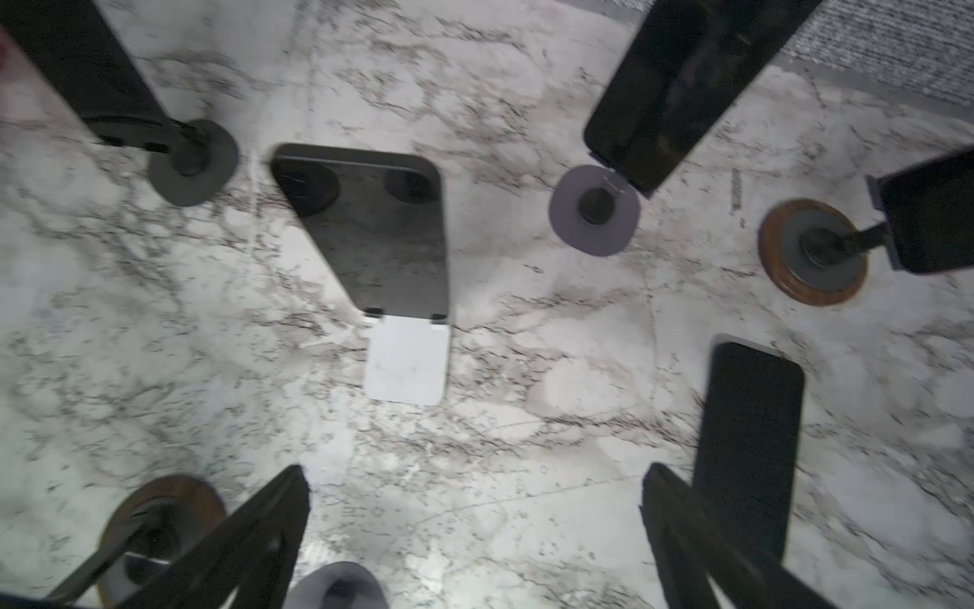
[request] How far am I from the dark stand near (106, 70), measured at the fingertips?
[reply] My estimate: 33.0 centimetres.
[request] How far am I from the phone near (752, 404), measured at the fingertips?
[reply] My estimate: 28.7 centimetres.
